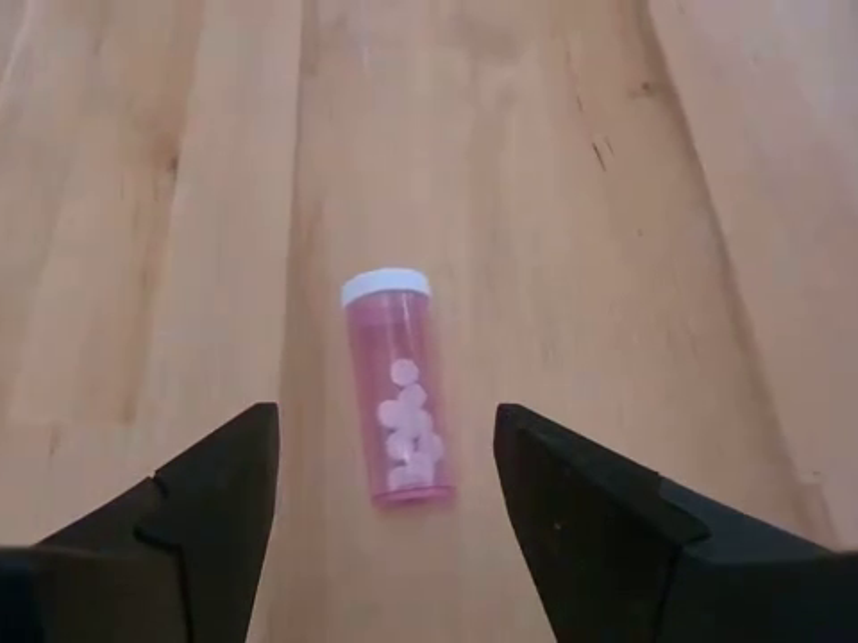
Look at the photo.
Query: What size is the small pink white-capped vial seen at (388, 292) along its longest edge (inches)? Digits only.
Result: 2.5
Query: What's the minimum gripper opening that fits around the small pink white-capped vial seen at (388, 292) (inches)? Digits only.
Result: 0.9
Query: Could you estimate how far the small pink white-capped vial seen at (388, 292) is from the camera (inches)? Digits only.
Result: 6.4
